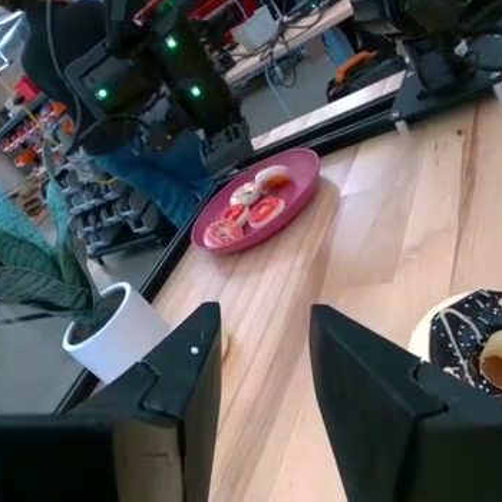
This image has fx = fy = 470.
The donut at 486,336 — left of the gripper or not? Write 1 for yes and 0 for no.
0
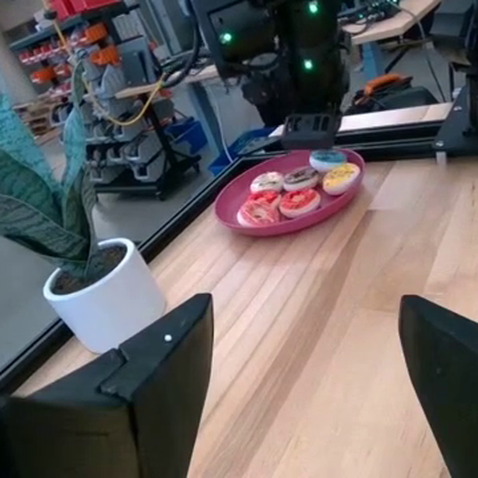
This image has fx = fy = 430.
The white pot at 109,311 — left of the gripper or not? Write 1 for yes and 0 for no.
1
